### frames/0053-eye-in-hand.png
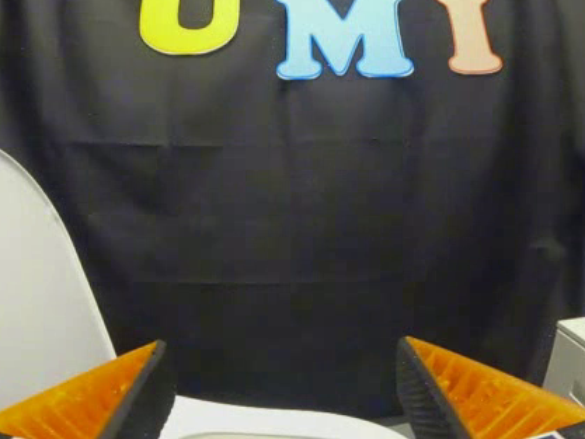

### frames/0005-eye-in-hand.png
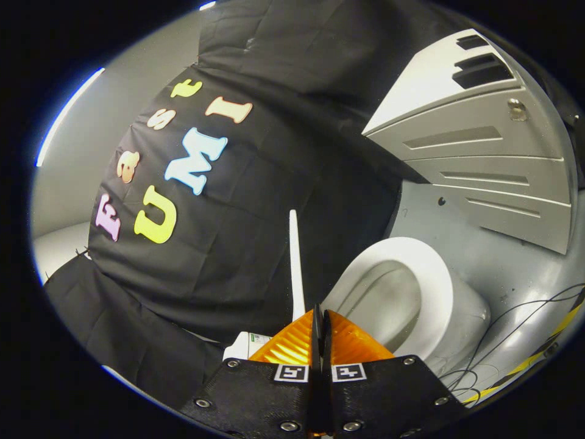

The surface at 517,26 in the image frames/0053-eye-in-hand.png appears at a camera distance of 111.5 centimeters.
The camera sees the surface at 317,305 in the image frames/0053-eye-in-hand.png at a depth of 117.6 centimeters.
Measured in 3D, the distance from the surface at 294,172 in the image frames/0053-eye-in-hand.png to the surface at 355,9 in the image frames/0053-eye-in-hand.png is 52.7 centimeters.
